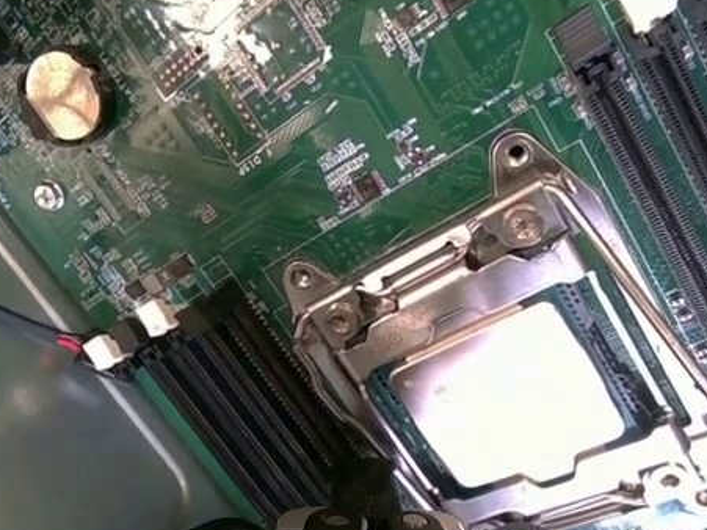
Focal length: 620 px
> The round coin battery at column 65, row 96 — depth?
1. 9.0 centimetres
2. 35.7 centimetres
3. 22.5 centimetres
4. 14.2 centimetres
4. 14.2 centimetres
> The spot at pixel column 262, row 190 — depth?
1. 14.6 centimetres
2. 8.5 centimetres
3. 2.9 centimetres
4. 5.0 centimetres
1. 14.6 centimetres
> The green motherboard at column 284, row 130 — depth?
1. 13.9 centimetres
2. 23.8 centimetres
1. 13.9 centimetres
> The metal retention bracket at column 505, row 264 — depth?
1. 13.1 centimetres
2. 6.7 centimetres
1. 13.1 centimetres
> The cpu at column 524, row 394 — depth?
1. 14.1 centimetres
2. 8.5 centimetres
1. 14.1 centimetres
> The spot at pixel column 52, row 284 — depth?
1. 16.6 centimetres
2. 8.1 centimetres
1. 16.6 centimetres
